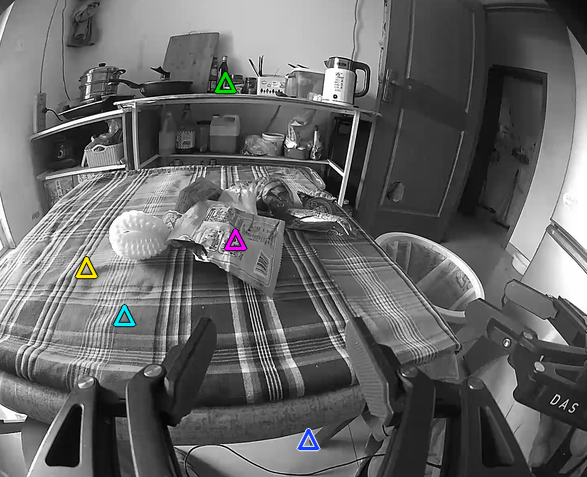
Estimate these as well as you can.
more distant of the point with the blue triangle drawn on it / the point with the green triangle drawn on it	The point with the green triangle drawn on it.
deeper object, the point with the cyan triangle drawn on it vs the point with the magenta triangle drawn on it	The point with the magenta triangle drawn on it.
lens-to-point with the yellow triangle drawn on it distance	21.2 cm.
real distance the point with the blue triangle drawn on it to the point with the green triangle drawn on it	160.8 cm.
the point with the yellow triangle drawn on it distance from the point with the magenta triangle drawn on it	18.9 cm.
